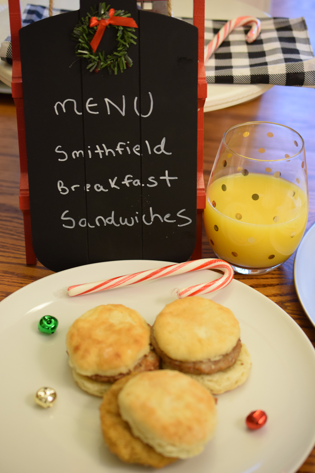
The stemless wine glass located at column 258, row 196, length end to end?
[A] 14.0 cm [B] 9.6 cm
[A] 14.0 cm
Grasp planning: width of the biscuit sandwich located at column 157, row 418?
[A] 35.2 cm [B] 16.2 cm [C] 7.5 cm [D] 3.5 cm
[C] 7.5 cm
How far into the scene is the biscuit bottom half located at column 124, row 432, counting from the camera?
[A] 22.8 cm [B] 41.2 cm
[B] 41.2 cm
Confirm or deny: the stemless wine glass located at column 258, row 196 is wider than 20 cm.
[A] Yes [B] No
[B] No
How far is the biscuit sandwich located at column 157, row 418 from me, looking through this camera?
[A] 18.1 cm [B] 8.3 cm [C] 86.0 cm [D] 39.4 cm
[D] 39.4 cm
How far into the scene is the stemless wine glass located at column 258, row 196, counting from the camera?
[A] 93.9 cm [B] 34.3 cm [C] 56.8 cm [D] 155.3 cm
[C] 56.8 cm
